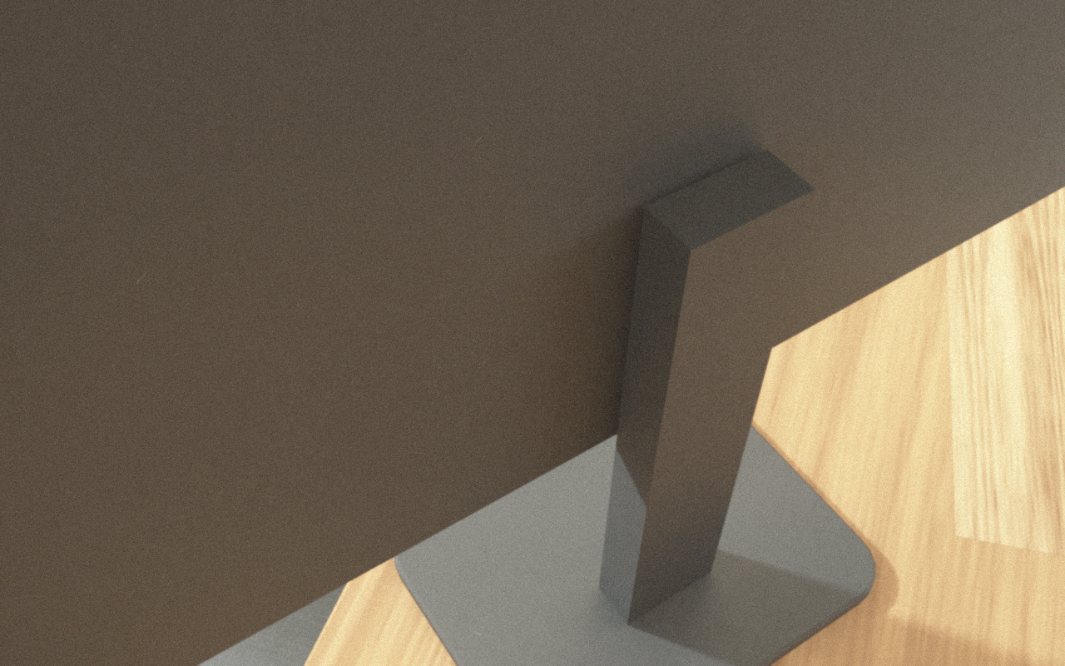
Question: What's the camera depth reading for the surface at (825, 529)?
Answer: 60.9 cm.

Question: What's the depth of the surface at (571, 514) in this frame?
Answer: 61.3 cm.

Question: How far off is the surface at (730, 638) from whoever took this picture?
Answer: 56.7 cm.

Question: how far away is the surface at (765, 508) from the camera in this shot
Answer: 61.7 cm.

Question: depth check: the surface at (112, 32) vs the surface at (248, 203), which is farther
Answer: The surface at (248, 203).

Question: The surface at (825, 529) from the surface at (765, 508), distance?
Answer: 3.4 cm.

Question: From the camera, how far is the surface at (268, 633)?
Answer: 125.1 cm.

